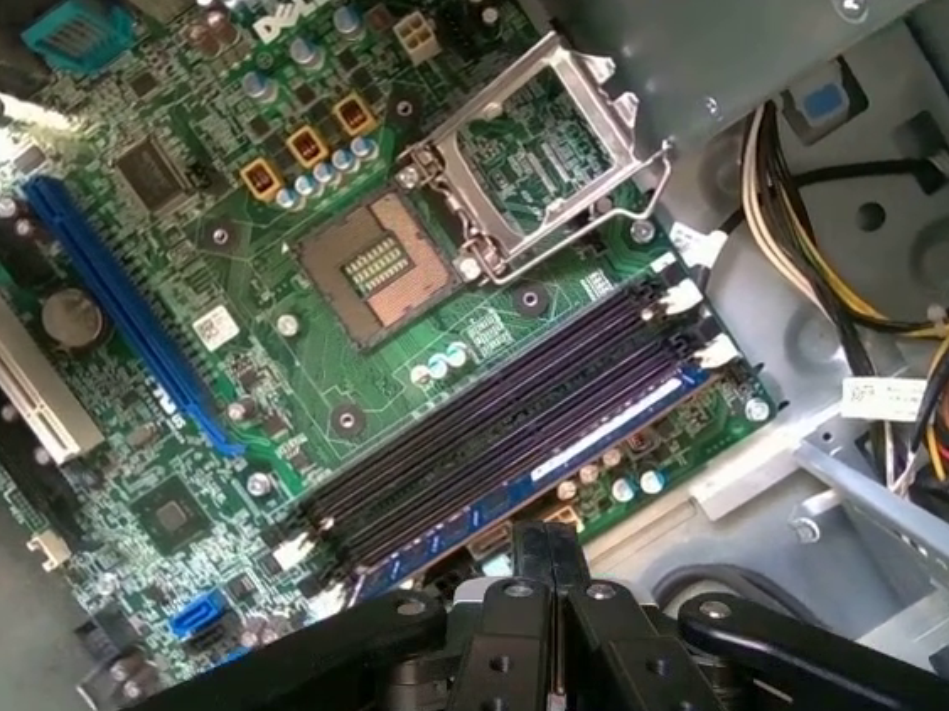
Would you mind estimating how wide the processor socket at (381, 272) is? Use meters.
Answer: 0.040 m
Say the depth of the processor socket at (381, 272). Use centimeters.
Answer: 22.3 cm
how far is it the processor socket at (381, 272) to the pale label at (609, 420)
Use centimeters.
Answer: 8.9 cm
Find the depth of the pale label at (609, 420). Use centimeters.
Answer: 20.9 cm
